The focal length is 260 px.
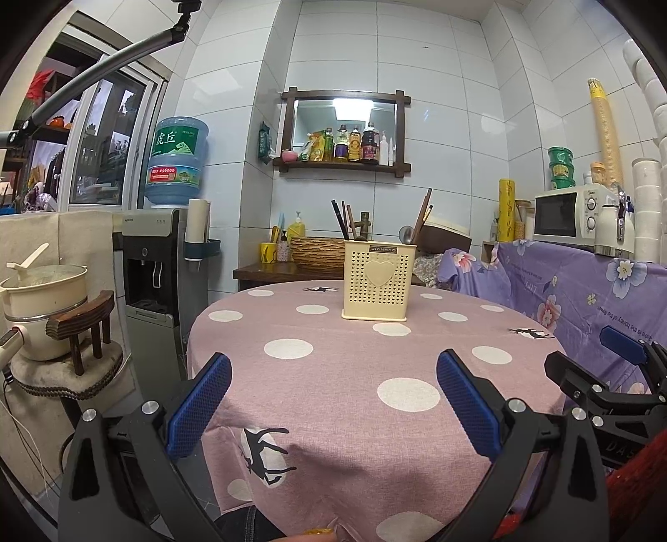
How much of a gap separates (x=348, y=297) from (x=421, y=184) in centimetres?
111.7

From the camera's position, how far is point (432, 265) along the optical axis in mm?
1124

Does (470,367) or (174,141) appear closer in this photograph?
(470,367)

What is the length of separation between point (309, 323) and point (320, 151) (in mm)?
1107

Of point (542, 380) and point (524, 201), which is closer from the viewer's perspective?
point (542, 380)

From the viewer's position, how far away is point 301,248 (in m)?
1.044

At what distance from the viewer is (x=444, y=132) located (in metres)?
1.253

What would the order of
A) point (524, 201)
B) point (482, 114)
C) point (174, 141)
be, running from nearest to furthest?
1. point (174, 141)
2. point (524, 201)
3. point (482, 114)

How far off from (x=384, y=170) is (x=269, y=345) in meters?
1.227

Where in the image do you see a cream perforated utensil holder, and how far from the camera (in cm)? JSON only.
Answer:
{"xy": [378, 279], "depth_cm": 48.4}

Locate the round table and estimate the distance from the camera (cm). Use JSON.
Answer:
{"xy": [359, 375], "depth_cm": 29.4}

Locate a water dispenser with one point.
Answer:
[163,266]

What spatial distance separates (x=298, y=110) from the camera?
4.291ft

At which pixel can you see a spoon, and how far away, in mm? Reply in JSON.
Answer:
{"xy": [407, 233], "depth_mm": 505}

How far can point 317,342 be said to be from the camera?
15.19 inches

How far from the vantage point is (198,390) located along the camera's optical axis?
0.253 feet

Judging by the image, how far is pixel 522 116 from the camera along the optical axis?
0.975m

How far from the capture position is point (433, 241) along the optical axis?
1.157 m

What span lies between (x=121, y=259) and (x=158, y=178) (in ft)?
1.258

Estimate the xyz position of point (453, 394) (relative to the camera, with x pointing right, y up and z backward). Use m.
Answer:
(0.050, -0.048, -0.091)

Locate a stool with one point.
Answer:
[66,373]

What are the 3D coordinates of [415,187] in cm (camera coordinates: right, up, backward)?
(46.2, 52.4, -133.5)
